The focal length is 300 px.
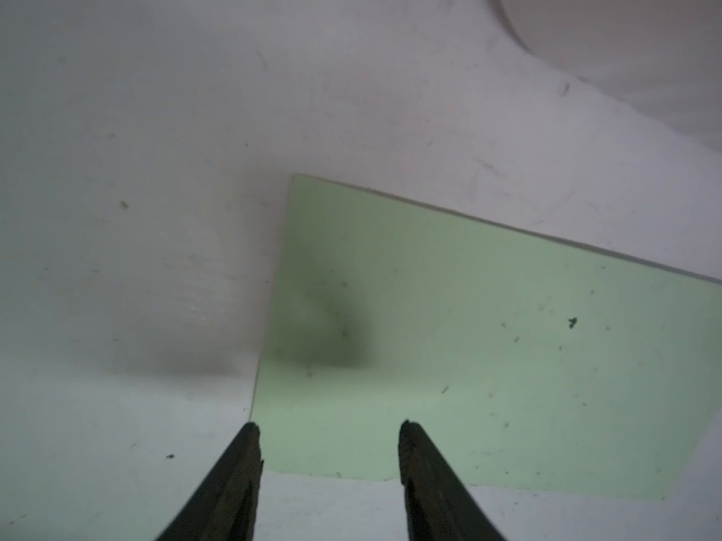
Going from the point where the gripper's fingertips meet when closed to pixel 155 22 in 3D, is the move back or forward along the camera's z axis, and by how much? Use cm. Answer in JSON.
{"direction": "back", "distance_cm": 2.0}

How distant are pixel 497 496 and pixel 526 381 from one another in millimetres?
61

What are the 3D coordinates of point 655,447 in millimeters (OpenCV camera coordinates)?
(144, 81, 162)

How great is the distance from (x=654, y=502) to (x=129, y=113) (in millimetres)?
287

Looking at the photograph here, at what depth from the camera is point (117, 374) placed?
0.10 meters

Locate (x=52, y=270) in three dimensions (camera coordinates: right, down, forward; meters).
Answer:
(-0.096, 0.000, 0.087)

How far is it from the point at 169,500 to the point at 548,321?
0.549 ft

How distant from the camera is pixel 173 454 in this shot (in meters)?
0.11

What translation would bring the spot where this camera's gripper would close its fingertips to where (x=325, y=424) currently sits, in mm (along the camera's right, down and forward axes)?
(-7, 9, 28)

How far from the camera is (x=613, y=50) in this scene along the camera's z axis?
0.10 m

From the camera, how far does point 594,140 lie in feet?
0.35

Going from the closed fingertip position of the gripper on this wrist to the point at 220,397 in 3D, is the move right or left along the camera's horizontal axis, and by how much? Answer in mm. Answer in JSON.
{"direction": "left", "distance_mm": 45}

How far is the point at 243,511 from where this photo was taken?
0.250 ft

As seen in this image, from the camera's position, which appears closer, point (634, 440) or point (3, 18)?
point (3, 18)

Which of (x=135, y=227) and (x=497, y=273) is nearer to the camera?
(x=135, y=227)

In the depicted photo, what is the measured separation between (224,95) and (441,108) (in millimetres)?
65

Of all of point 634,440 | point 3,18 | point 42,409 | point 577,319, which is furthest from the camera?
point 634,440

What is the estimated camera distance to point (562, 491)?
0.16 meters

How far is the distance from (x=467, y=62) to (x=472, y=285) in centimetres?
6.8

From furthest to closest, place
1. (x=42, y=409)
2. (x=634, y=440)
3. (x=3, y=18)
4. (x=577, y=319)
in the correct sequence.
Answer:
(x=634, y=440) → (x=577, y=319) → (x=42, y=409) → (x=3, y=18)

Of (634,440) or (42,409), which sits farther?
(634,440)

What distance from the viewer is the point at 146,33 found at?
0.08 metres

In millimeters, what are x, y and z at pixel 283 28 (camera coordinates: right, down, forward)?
(-22, -63, 82)

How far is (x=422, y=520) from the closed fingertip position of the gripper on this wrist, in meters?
0.03

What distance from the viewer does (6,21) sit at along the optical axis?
0.07 meters

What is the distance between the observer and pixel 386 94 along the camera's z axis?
0.300 feet

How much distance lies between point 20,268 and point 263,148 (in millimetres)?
82
